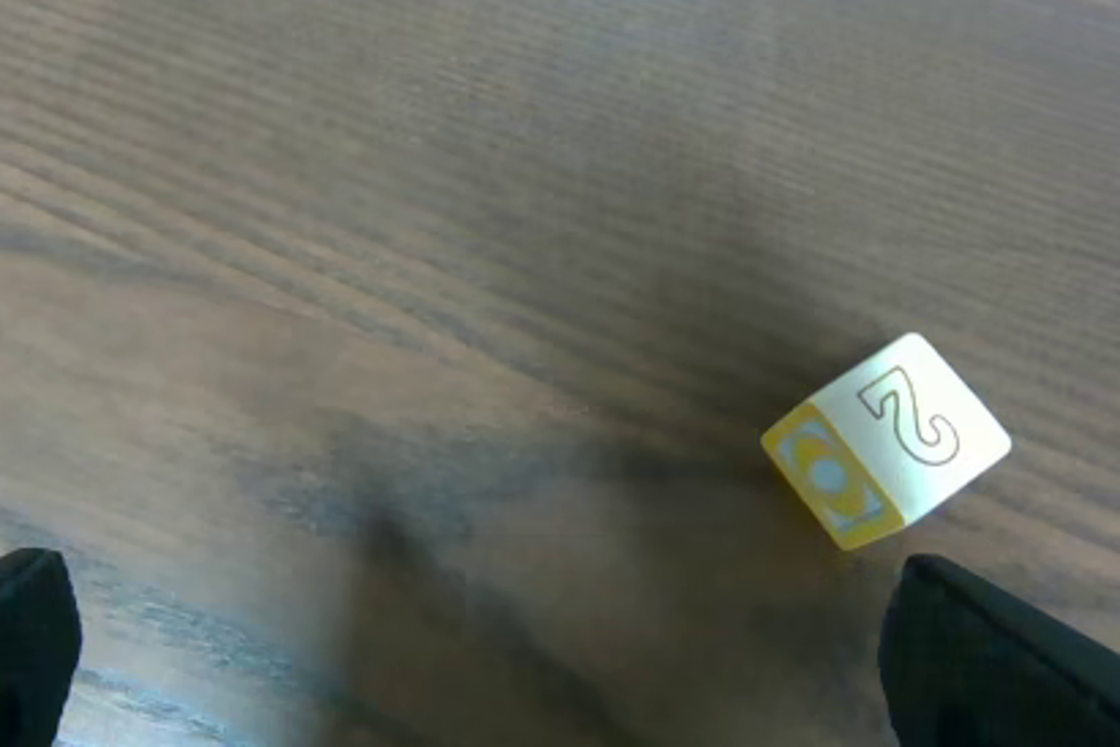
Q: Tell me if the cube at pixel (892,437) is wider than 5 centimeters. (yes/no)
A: No
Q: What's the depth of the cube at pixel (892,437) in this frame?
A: 0.171 meters
